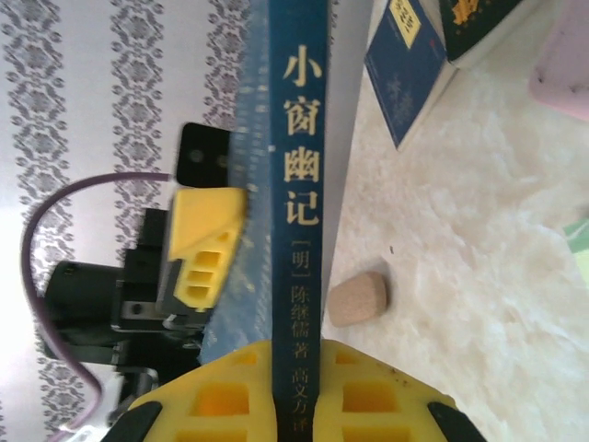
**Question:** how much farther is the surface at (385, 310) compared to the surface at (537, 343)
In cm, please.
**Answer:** Approximately 20.8 centimeters.

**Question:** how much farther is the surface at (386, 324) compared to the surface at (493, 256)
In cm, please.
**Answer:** Approximately 16.3 centimeters.

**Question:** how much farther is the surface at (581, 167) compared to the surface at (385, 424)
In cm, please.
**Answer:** Approximately 17.8 centimeters.

